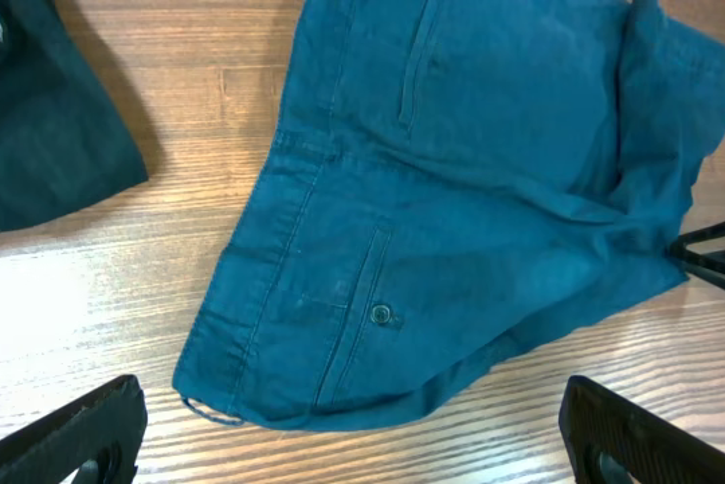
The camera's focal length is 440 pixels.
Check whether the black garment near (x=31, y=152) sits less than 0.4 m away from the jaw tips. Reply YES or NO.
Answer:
YES
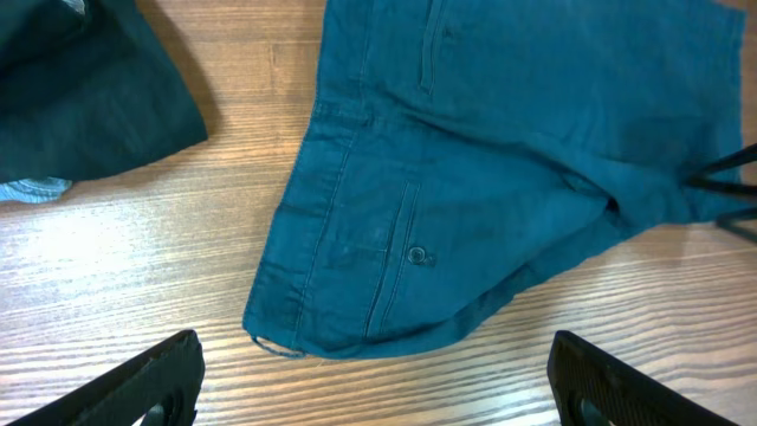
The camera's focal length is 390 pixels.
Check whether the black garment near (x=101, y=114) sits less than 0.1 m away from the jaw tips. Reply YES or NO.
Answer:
NO
